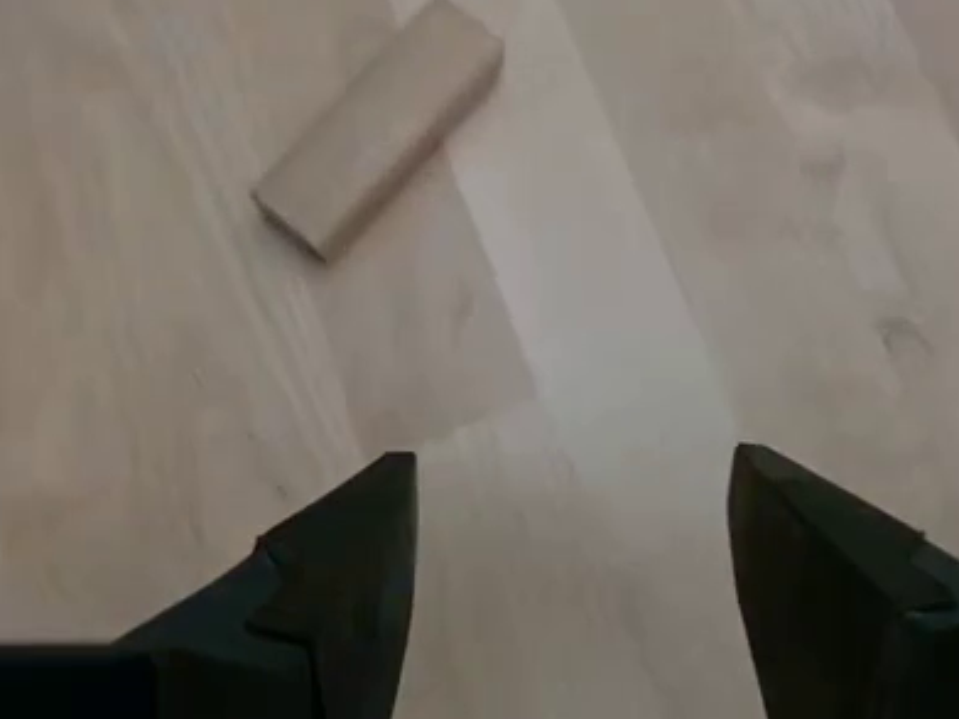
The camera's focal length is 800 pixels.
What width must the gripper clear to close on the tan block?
About 1 inch across.
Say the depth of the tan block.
Depth: 8 inches.
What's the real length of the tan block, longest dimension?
3 inches end to end.
